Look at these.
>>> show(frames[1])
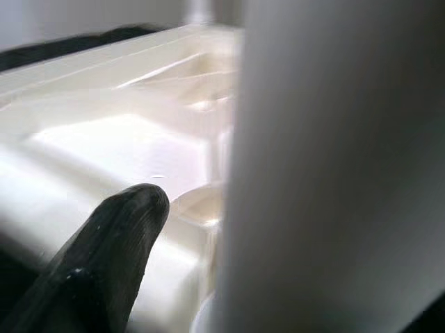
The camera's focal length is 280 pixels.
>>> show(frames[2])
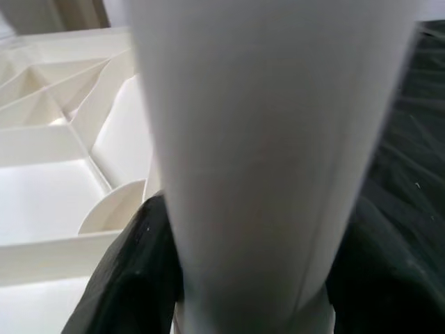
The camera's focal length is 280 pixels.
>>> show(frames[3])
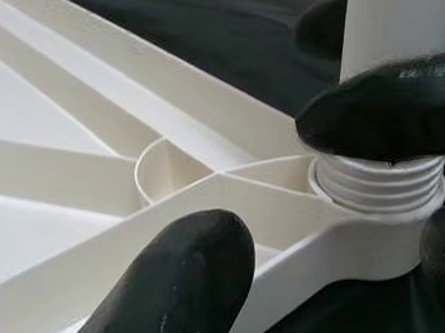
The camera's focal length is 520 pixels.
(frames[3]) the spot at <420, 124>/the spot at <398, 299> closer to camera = spot at <420, 124>
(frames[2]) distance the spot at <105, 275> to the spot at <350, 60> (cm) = 7
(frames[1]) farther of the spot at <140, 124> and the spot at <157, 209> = spot at <140, 124>
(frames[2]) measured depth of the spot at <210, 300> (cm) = 6
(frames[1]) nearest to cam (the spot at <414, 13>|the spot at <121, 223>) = spot at <414, 13>
